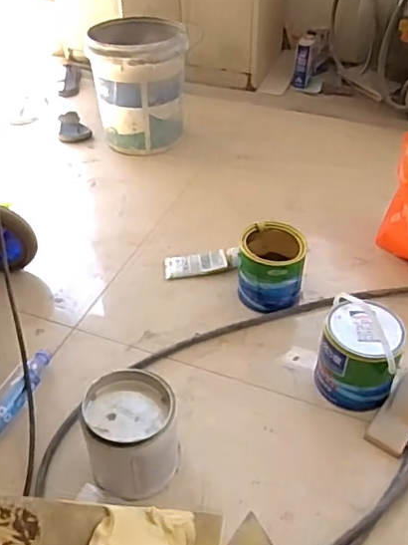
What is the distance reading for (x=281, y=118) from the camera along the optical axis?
1.981 metres

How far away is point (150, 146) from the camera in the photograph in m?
1.828

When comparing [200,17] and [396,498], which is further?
[200,17]

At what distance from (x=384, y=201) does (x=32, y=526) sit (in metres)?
1.468

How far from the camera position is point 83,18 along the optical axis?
240.4 centimetres

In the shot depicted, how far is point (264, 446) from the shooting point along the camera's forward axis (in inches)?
40.26

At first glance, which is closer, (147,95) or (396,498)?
(396,498)

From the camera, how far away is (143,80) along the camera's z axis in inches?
66.38

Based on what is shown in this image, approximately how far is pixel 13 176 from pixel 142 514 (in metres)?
1.484

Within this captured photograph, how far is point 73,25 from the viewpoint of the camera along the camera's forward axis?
96.16 inches

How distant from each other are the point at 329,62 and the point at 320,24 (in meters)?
0.186

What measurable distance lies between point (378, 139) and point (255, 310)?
2.981ft

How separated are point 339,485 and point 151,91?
125.4 cm

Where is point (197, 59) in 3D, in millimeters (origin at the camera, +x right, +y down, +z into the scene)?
(-27, -874, 2246)

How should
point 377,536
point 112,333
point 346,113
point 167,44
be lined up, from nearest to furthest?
1. point 377,536
2. point 112,333
3. point 167,44
4. point 346,113

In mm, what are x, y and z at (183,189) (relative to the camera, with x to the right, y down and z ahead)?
(-63, -255, 1701)

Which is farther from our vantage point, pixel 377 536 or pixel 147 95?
pixel 147 95

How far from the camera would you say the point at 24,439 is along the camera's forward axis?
1027 mm

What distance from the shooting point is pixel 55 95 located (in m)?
2.216

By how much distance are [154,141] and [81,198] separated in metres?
0.339

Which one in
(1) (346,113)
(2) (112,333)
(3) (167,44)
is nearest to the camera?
(2) (112,333)

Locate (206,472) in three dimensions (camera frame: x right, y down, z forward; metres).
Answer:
(0.004, 0.351, 0.991)

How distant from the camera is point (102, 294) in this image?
1.349m
